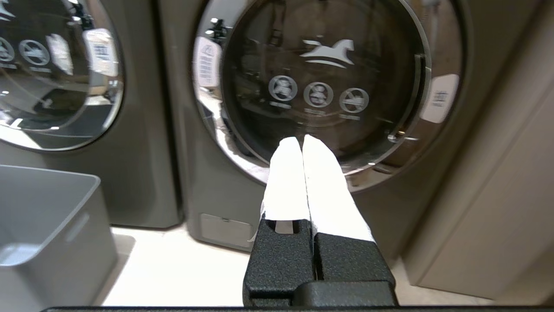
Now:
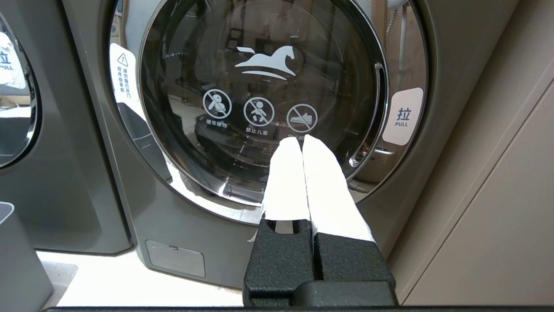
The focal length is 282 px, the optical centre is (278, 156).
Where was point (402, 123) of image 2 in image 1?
[438, 104]
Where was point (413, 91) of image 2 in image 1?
[448, 76]
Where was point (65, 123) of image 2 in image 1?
[141, 107]
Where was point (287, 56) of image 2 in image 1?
[346, 48]
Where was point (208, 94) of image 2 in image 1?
[275, 80]
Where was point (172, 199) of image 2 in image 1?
[231, 174]
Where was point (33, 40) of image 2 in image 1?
[128, 35]
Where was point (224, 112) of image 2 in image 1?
[289, 95]
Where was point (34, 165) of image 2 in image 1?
[109, 145]
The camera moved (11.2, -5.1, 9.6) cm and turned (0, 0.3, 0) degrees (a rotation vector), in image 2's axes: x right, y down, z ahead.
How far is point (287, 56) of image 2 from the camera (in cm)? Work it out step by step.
In image 1: (346, 48)
Lens distortion: small
With the camera's turn undone = (346, 48) rotated by (0, -0.3, 0) degrees = (344, 48)
Disparity in x = 344 − 287 = 57 px
Pixels from centre = 344 − 278 = 66 px
Depth = (focal length × move right − pixels from centre × move ahead) ÷ disparity = (282 × 11.2 − 66 × 9.6) ÷ 57 = (3158.4 − 633.6) ÷ 57 = 2524.8 ÷ 57 = 44.3 cm
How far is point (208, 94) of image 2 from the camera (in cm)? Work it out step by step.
In image 1: (275, 80)
Lens distortion: small
With the camera's turn undone = (275, 80) rotated by (0, -0.3, 0) degrees = (274, 80)
Disparity in x = 274 − 208 = 66 px
Pixels from centre = 274 − 278 = -4 px
Depth = (focal length × move right − pixels from centre × move ahead) ÷ disparity = (282 × 11.2 − (-4) × 9.6) ÷ 66 = (3158.4 − (-38.4)) ÷ 66 = 3196.8 ÷ 66 = 48.4 cm
